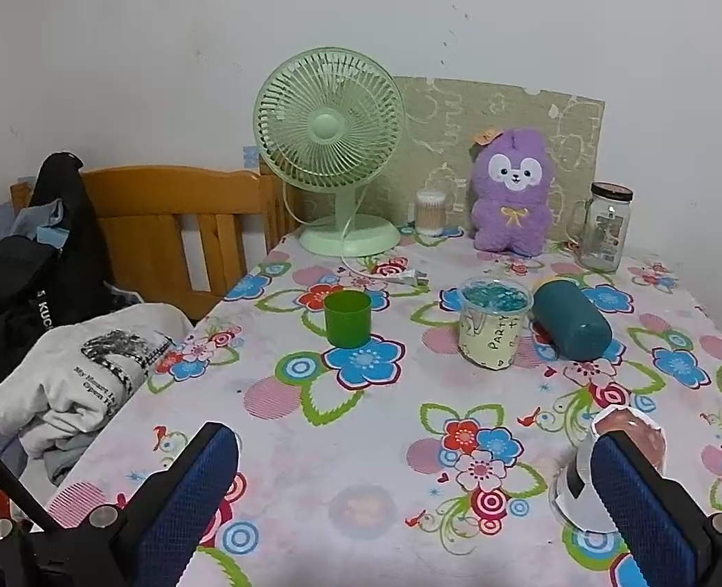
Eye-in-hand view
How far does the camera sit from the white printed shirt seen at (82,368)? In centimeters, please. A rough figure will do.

~51 centimeters.

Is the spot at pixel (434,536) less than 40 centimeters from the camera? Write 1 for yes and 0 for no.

1

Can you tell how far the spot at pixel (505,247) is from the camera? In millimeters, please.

~700 millimeters.

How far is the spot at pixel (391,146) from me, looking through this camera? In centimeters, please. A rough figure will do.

~60 centimeters.

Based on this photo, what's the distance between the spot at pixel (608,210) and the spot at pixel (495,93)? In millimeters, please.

~289 millimeters.

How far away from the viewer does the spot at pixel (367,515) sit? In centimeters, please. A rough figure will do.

~28 centimeters.

